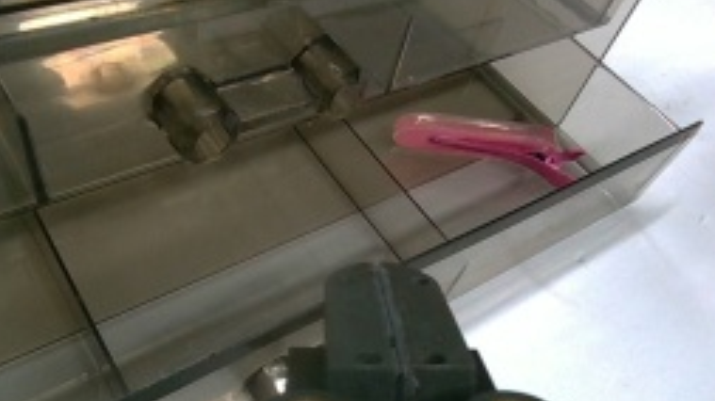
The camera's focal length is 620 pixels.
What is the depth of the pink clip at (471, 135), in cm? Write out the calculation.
Actual size: about 5.5 cm
Edges: (399, 118), (574, 161)
Apparent size = sqrt((574 - 399)^2 + (161 - 118)^2) = 180 px
Distance = focal length * actual size / apparent size = 620 * 5.5 / 180 = 18.9 cm
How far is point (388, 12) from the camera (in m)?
0.11
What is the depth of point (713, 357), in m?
0.15
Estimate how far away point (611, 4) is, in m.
0.16
